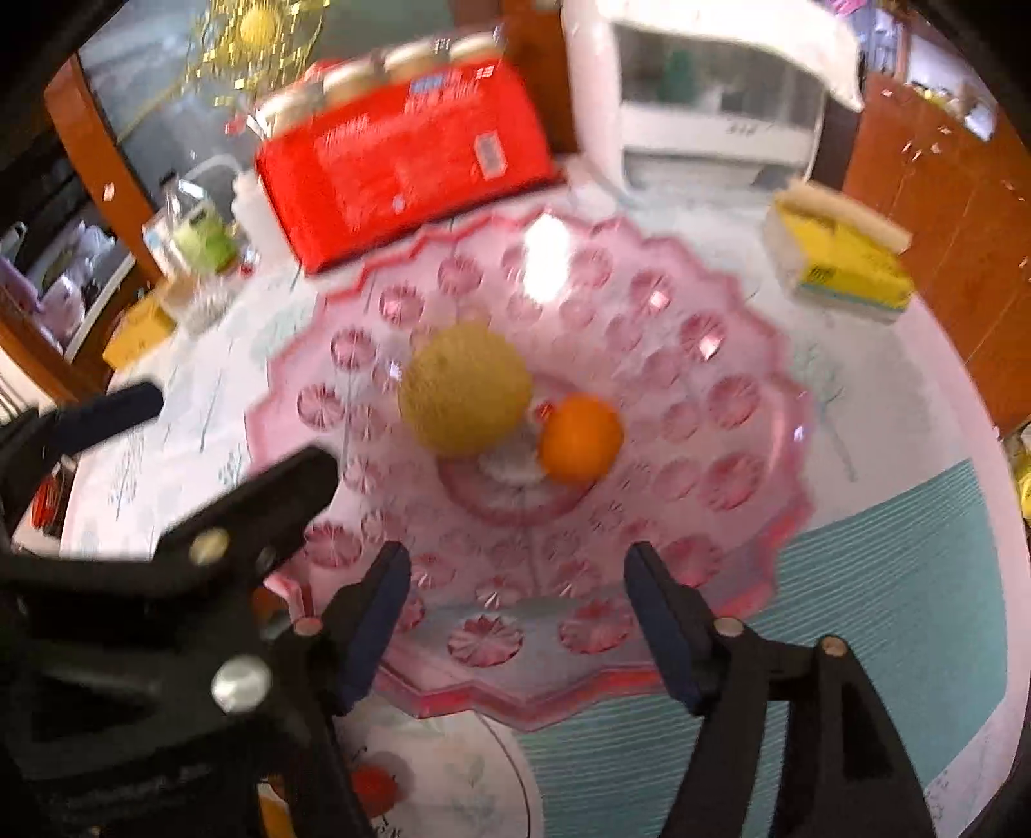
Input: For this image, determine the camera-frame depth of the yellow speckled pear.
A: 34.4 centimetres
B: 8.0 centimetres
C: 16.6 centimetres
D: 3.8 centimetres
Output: C
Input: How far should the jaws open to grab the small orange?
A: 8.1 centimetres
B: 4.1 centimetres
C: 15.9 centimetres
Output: B
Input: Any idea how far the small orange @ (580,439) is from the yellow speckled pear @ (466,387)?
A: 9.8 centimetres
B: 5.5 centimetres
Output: B
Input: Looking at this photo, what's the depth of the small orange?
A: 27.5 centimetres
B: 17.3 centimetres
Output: B
